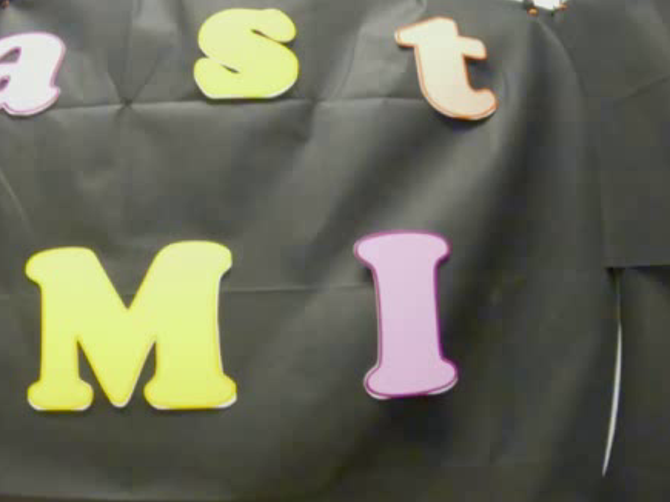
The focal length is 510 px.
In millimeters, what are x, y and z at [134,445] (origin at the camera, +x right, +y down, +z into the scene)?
(-326, 357, 704)

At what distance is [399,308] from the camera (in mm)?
827

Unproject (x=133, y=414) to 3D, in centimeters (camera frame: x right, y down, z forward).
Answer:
(-32.7, 29.7, 71.5)

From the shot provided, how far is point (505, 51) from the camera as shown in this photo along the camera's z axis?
0.98 m

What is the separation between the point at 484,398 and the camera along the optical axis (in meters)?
0.83

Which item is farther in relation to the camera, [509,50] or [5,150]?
[509,50]

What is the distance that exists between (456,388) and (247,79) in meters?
0.74

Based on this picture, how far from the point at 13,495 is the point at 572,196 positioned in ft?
4.05

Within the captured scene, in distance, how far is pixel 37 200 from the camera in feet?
2.42

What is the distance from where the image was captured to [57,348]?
0.70 metres

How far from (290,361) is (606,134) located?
0.84 metres

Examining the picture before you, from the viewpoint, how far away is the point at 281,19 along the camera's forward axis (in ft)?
2.99

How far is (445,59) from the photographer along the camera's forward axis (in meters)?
0.95

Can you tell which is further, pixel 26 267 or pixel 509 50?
pixel 509 50

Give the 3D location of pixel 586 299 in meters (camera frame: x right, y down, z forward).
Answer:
(0.504, 0.085, 0.895)

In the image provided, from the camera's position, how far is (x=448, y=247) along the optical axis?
0.86 meters

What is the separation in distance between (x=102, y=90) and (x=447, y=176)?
65.5 centimetres

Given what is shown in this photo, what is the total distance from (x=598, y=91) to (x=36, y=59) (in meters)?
1.14

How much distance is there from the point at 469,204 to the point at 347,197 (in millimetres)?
223

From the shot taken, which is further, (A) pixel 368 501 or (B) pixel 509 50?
(B) pixel 509 50

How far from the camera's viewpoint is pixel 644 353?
0.80 metres
